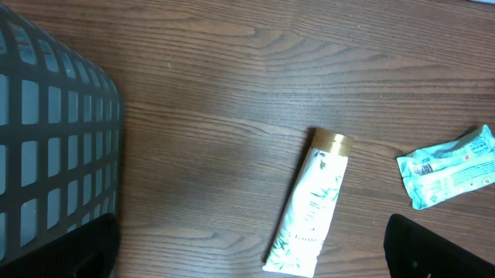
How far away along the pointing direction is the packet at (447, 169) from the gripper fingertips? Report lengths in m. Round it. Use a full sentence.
The forward offset of the packet at (447, 169) from the gripper's fingertips along the approach axis is 0.23 m.
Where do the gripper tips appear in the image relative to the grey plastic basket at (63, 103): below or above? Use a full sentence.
In the image, the gripper tips are below the grey plastic basket at (63, 103).
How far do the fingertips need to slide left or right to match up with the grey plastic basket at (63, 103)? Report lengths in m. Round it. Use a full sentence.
Laterally, the grey plastic basket at (63, 103) lies away from the gripper tips by 0.13 m left.
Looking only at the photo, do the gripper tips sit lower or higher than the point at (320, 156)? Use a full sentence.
The gripper tips are lower in the photo.
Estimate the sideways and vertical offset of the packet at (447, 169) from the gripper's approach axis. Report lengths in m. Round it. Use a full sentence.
In the tool frame, pointing the fingers straight at the packet at (447, 169) calls for a shift of 0.29 m right and 0.12 m down.
